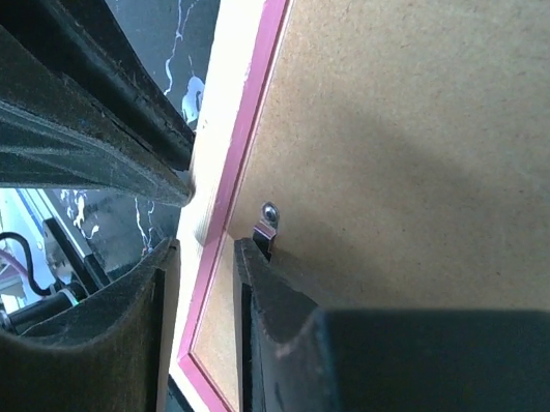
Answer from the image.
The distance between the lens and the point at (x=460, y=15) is 8.3 centimetres.
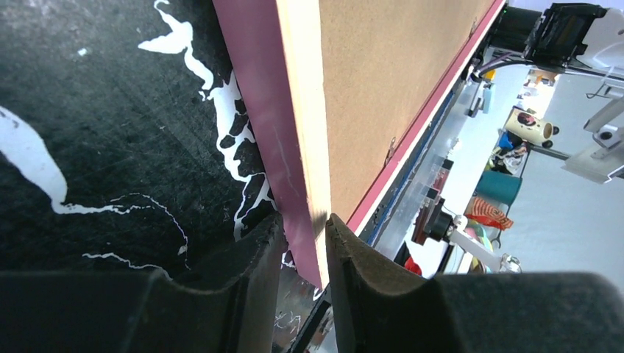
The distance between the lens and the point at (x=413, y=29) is 18.5 centimetres.
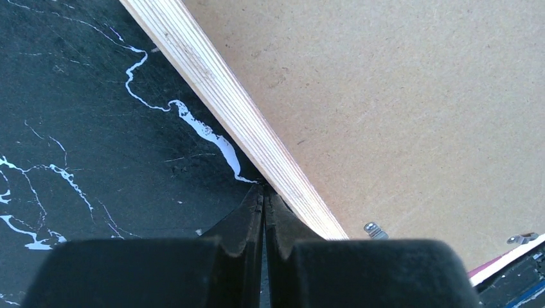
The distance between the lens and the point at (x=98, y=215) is 13.2 centimetres.
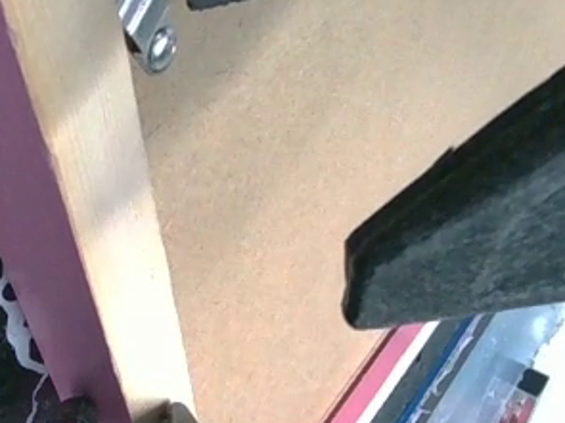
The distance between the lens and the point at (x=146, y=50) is 11.6 centimetres.
